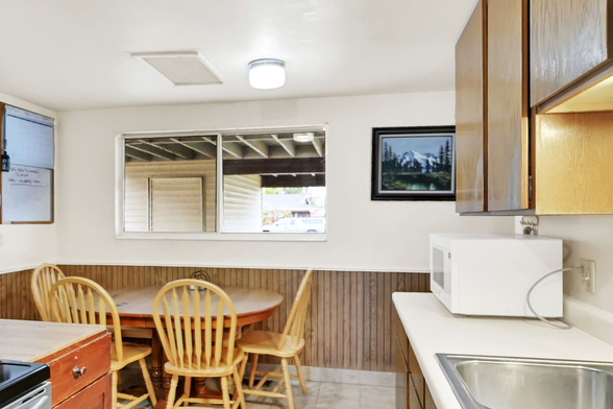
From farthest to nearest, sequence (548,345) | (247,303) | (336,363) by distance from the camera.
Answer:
1. (336,363)
2. (247,303)
3. (548,345)

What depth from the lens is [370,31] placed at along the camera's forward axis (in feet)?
8.18

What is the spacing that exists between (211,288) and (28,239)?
6.71 feet

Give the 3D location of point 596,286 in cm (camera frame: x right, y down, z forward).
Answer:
(105, 30, 190)

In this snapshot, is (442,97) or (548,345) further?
(442,97)

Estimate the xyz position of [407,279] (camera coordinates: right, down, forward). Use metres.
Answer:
(0.75, 0.58, 3.82)

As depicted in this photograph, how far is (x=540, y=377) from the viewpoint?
151 cm

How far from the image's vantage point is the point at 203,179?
4.12 meters

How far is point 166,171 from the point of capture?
4.18 m

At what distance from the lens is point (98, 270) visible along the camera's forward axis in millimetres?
4023

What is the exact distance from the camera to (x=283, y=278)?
388cm

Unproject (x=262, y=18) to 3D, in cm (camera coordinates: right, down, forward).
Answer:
(-22, -86, 224)

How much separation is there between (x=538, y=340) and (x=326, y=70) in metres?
2.02

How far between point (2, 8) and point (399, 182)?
288cm

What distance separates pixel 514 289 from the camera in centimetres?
210

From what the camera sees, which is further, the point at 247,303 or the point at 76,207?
the point at 76,207

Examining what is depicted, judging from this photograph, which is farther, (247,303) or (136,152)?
(136,152)

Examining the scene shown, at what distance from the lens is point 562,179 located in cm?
150

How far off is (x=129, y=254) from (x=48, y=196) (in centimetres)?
86

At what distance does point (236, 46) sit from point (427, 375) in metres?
1.92

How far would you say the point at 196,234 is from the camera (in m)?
4.02

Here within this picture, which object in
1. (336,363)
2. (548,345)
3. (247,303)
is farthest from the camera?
(336,363)

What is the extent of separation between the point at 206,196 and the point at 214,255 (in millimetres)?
516
